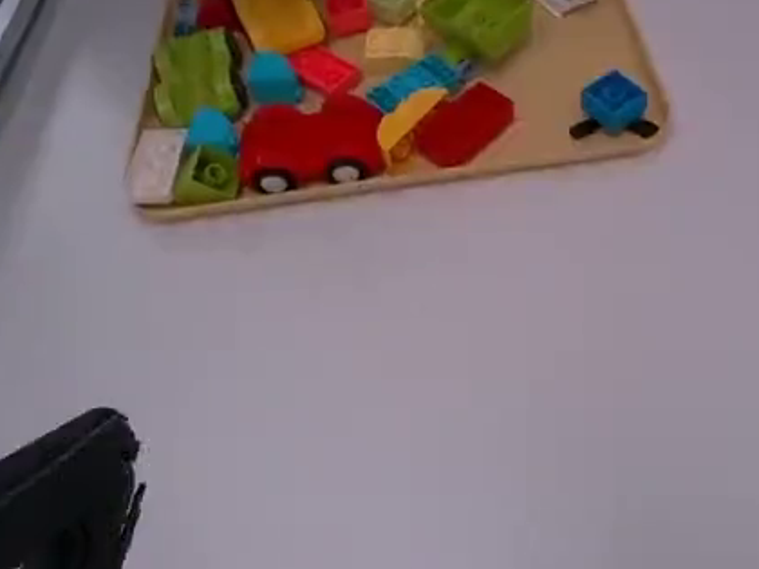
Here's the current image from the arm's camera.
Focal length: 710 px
Given the gripper's current pointing direction, how far ahead of the fingertips is the red wheeled car? (Unit: centimetres)
Answer: 35.6 centimeters
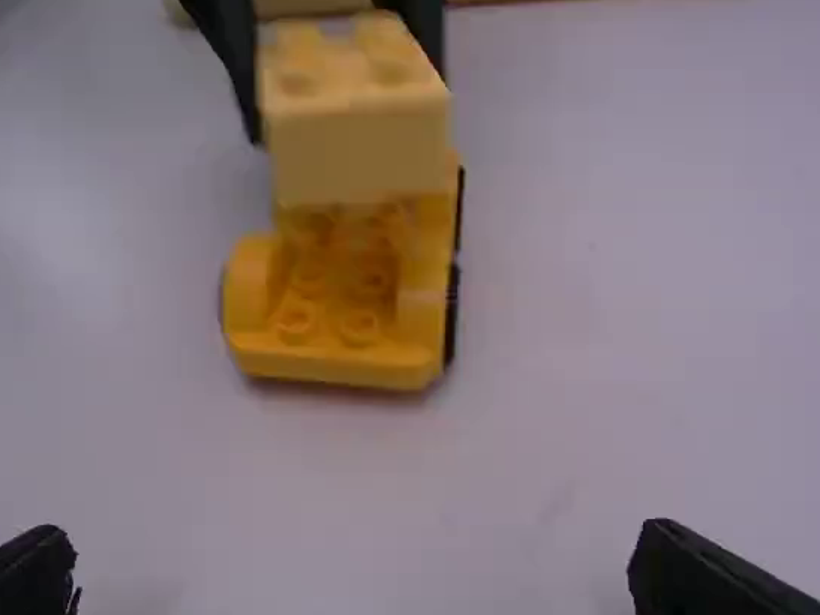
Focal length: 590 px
Given the gripper's current pointing direction, how far ahead of the fingertips is the pale yellow block at (x=354, y=107)? (Unit: centimetres)
Answer: 3.3 centimeters
